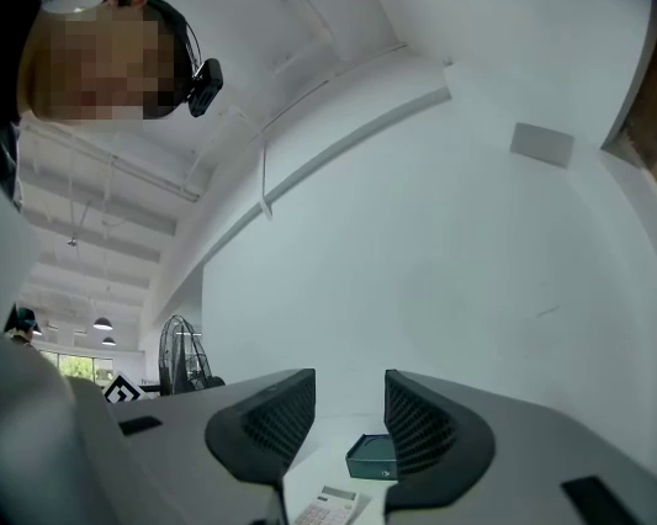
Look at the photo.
(1) please estimate depth for the surface at (x=339, y=318)
Report lengths in centimeters. No need to be exact.
Solution: roughly 75 centimeters
(2) From this vantage point, how far off is the surface at (x=196, y=201)? Report lengths in centimeters. No need to be exact.
Solution: roughly 261 centimeters
(3) Which of the surface at (x=200, y=229) and the surface at (x=462, y=239) is at the greater distance from the camera?
Solution: the surface at (x=200, y=229)
(4) Estimate the camera's range to the surface at (x=326, y=152). Report lengths in centimeters. No need to be exact.
Solution: roughly 107 centimeters
(5) Is the surface at (x=432, y=284) more than 30 centimeters from where the picture was taken?
Solution: yes
(6) Estimate depth: the surface at (x=202, y=309). Report lengths in centimeters. No need to be exact.
Solution: roughly 160 centimeters
(7) Between the surface at (x=432, y=284) and the surface at (x=339, y=318), how far is it? Report lengths in centimeters. No need to be exact.
Solution: roughly 39 centimeters
